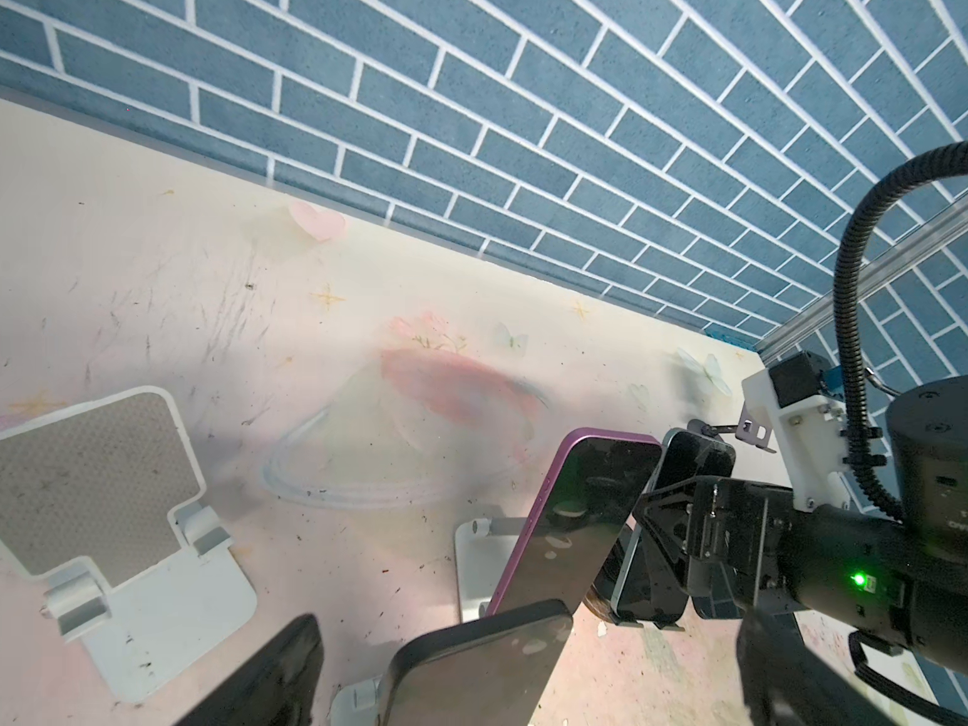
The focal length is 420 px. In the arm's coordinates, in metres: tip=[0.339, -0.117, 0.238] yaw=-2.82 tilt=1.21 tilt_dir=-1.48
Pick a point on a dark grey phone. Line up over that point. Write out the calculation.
Dark grey phone: at (482, 665)
Spot straight below the gripper: (437, 652)
Offset right in the image ≈ 0.021 m
Offset up in the image ≈ -0.002 m
Image right, in the arm's axes = (cos(yaw), sin(yaw)) = (cos(-2.82), sin(-2.82)) = (-0.949, -0.316)
Image up, in the arm's axes = (-sin(yaw), cos(yaw)) = (0.316, -0.949)
Move = offset right * image right + offset up * image up = 0.021 * (-0.949, -0.316) + (-0.002) * (0.316, -0.949) = (-0.021, -0.005) m
Goal = tip + move = (0.339, -0.117) + (-0.021, -0.005) = (0.318, -0.122) m
Distance to move = sqrt((-0.021)^2 + (-0.005)^2) = 0.022 m
Lined up before the move (within 0.02 m)? 0.022 >= 0.02, so no
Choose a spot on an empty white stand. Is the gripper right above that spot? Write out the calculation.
Empty white stand: at (72, 483)
Spot straight below the gripper: (437, 652)
Offset right in the image ≈ -0.131 m
Offset up in the image ≈ 0.055 m
Image right, in the arm's axes = (cos(yaw), sin(yaw)) = (cos(-2.82), sin(-2.82)) = (-0.949, -0.316)
Image up, in the arm's axes = (-sin(yaw), cos(yaw)) = (0.316, -0.949)
Move = offset right * image right + offset up * image up = -0.131 * (-0.949, -0.316) + 0.055 * (0.316, -0.949) = (0.142, -0.011) m
Goal = tip + move = (0.339, -0.117) + (0.142, -0.011) = (0.481, -0.128) m
Distance to move = sqrt(0.142^2 + (-0.011)^2) = 0.142 m
Lined up (within 0.02 m)? 0.142 >= 0.02, so no
